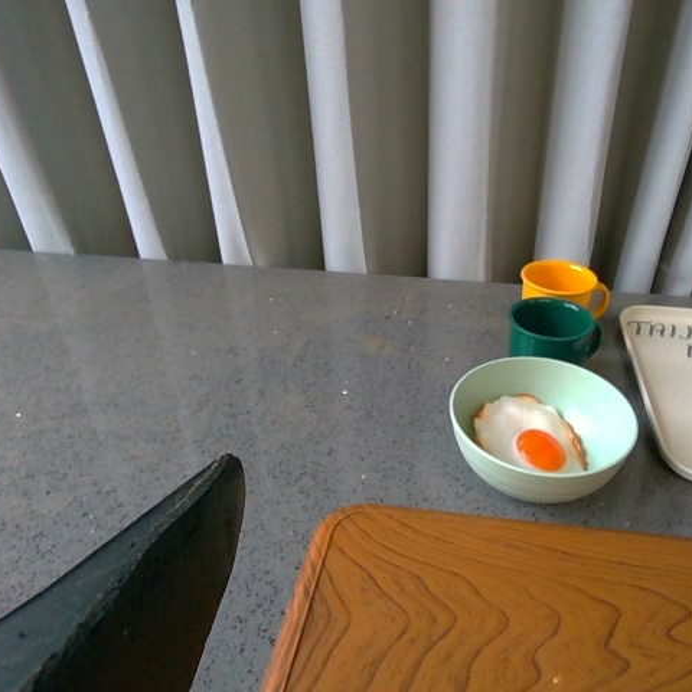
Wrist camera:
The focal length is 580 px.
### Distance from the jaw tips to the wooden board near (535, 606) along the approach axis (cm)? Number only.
13

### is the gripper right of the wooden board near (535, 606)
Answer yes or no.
No.

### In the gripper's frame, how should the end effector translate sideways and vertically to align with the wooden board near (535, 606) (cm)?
right by 6, down by 21

